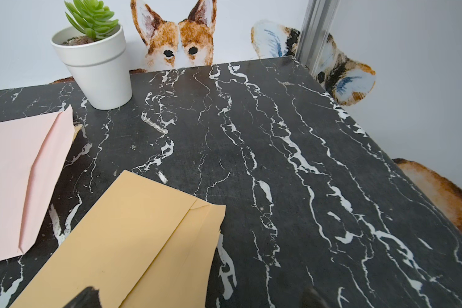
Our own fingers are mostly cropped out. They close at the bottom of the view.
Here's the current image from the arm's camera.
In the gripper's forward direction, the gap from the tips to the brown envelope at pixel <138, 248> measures 7.4 cm.
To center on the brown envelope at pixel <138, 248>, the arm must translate left.
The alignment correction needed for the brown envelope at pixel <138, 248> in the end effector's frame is 5.6 cm to the left and 4.5 cm down.
